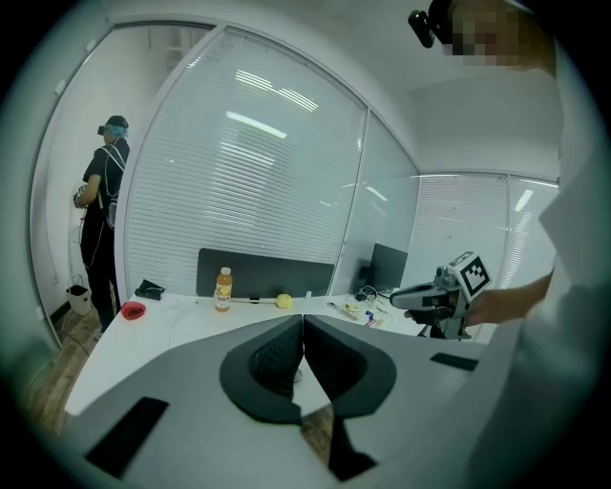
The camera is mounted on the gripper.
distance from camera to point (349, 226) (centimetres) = 100.6
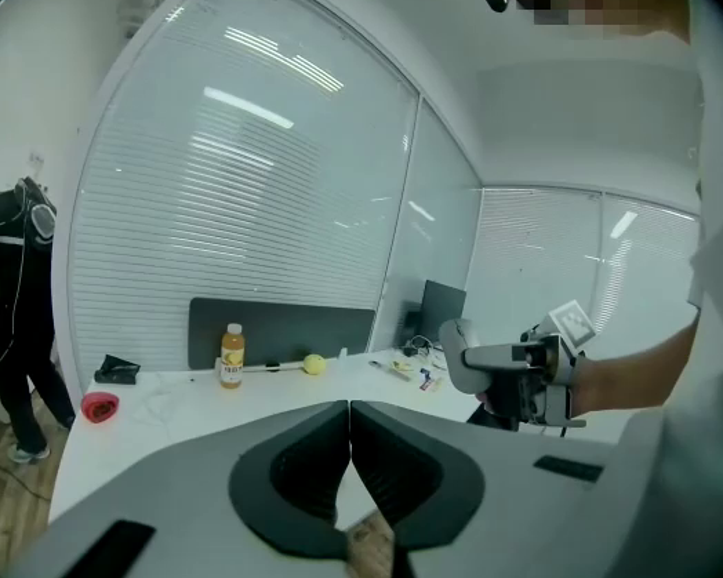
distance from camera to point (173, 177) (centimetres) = 40.4
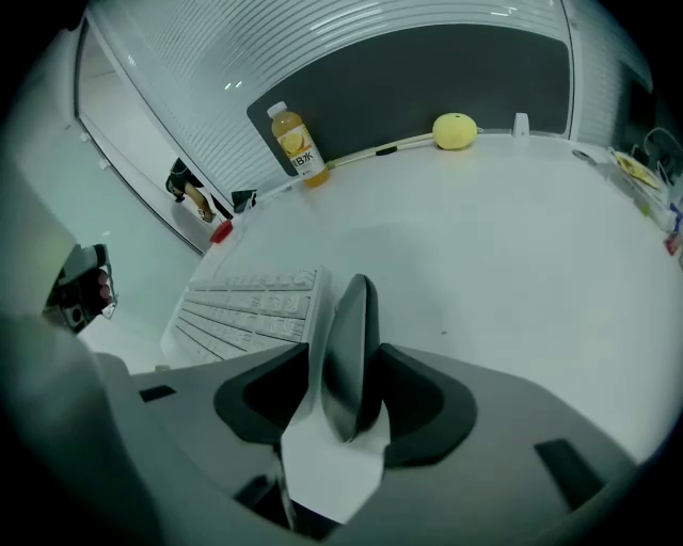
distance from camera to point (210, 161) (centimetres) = 42.9
